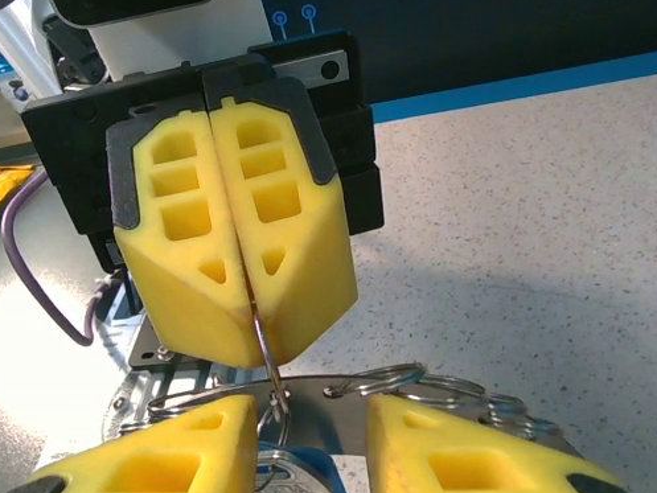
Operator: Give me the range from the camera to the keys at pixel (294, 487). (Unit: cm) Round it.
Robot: 12 cm
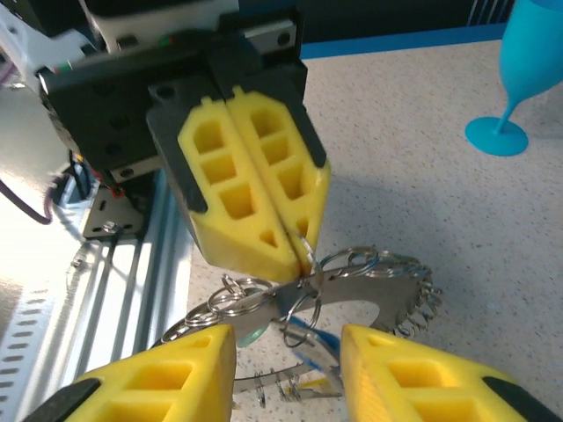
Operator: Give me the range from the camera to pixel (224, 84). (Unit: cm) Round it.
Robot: 12 cm
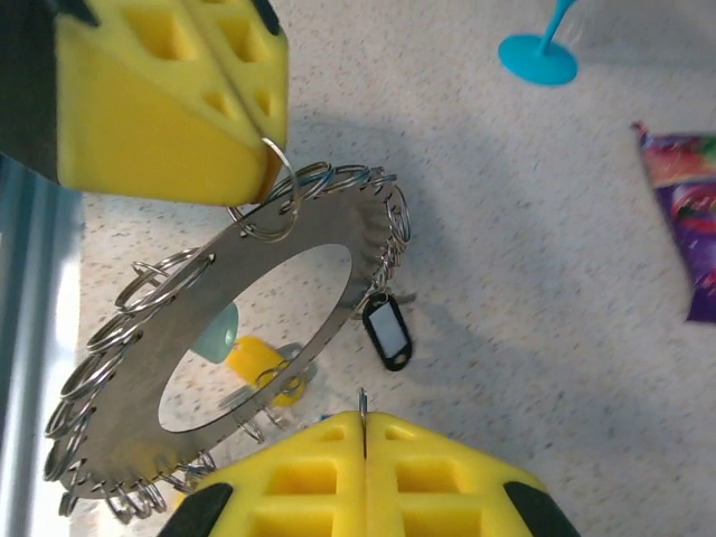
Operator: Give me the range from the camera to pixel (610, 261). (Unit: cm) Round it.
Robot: 30 cm
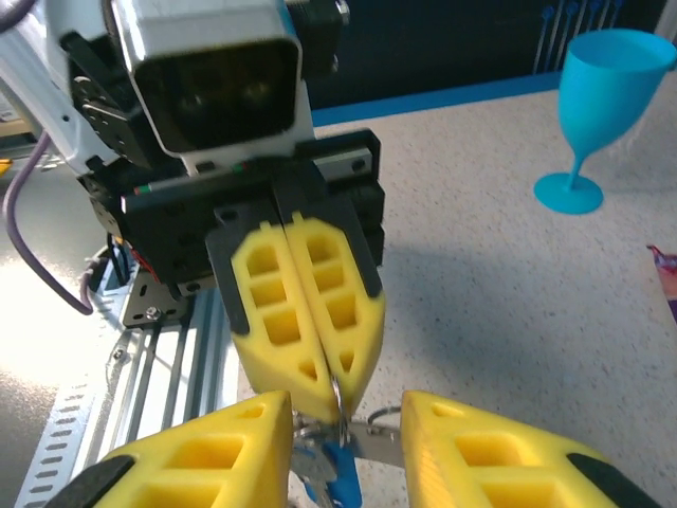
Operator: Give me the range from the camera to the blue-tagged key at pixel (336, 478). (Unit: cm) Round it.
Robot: 13 cm
